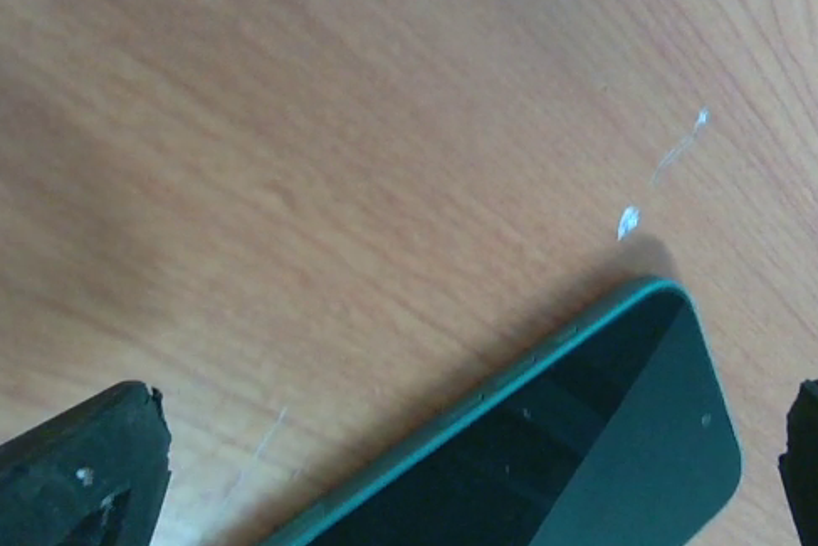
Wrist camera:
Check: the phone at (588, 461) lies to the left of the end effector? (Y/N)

N.

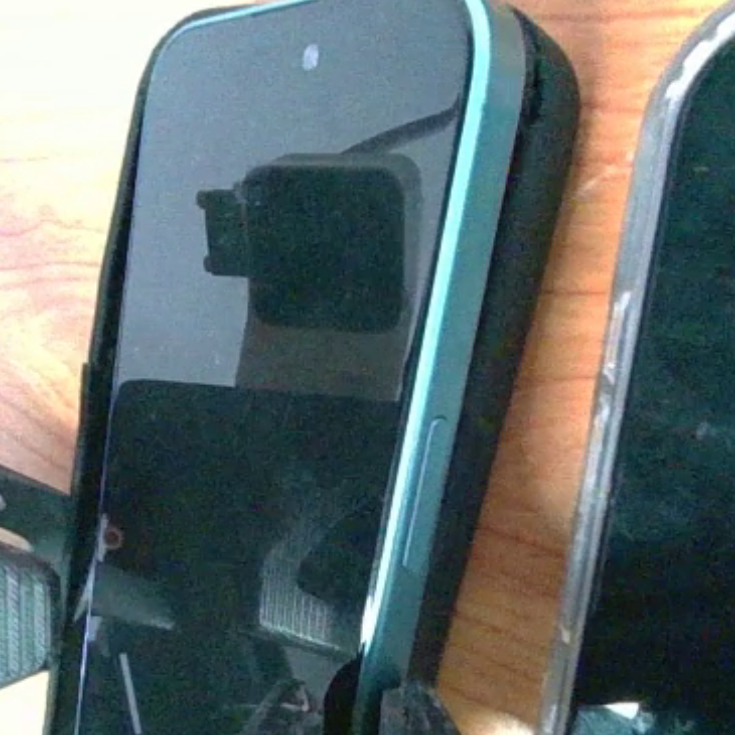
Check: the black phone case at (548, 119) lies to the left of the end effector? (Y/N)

N.

